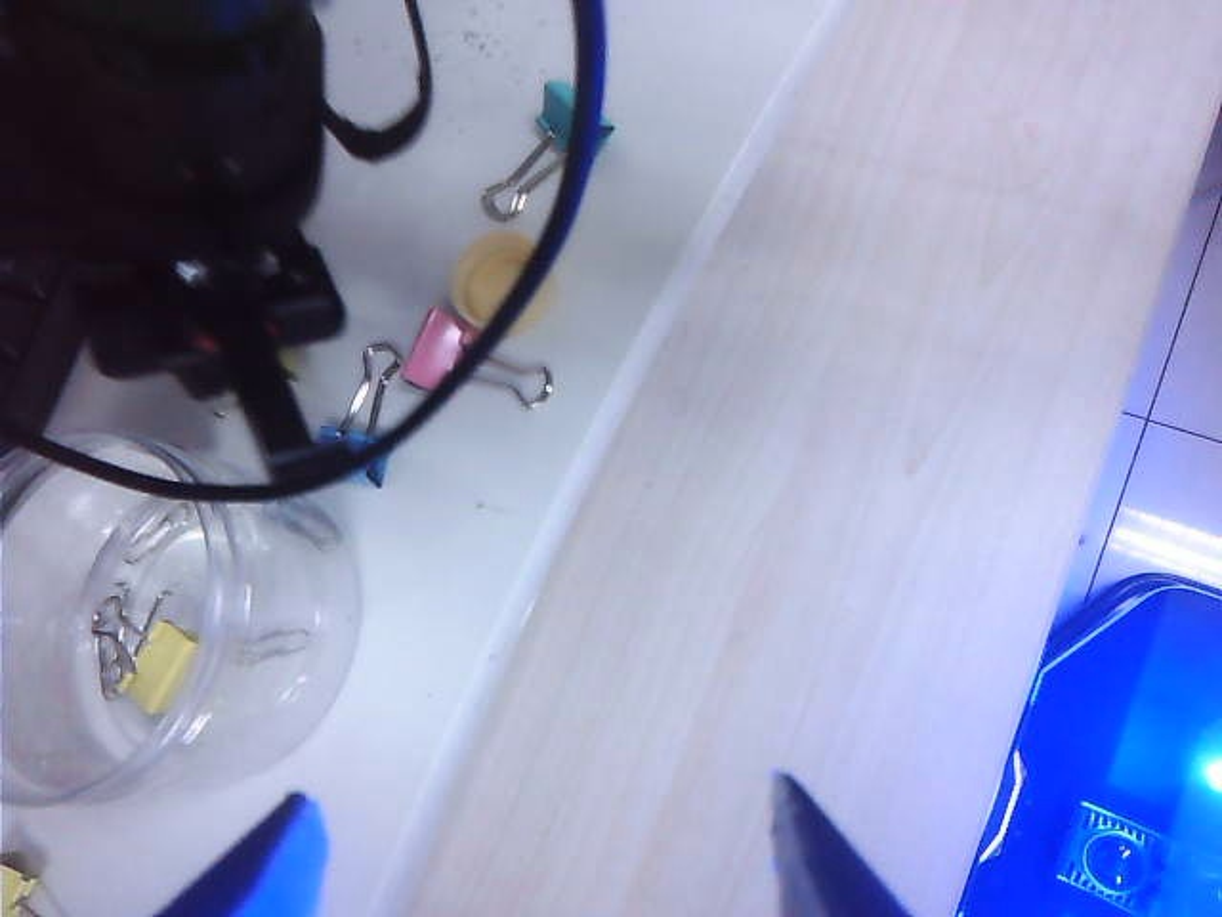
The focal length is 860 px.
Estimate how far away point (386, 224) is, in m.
0.310
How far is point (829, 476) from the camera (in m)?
0.312
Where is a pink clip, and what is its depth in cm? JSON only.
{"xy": [443, 339], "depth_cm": 28.6}
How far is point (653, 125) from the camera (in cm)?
29.5
